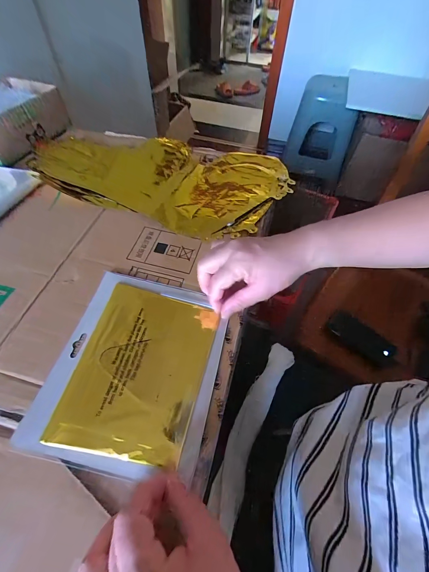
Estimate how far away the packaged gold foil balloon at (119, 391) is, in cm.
27.7
